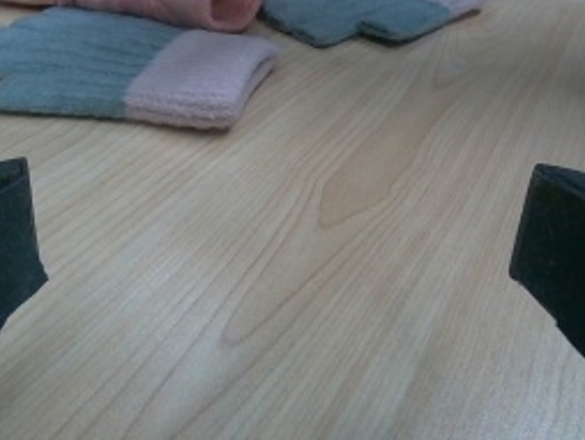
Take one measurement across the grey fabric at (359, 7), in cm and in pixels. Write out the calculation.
Real size ≈ 10.8 cm
Edges: (263, 15), (426, 2)
Size in pixels = sqrt((426 - 263)^2 + (15 - 2)^2) = 164 px
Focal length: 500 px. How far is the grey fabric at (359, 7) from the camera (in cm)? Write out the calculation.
Distance from the camera = focal length * real size / size in pixels = 500 * 10.8 / 164 = 32.9 cm
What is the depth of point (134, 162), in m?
0.20
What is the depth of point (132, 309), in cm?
14.8
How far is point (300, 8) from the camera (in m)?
0.32
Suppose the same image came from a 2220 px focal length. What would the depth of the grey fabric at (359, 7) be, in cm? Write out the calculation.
Distance from the camera = focal length * real size / size in pixels = 2220 * 10.8 / 164 = 146.2 cm
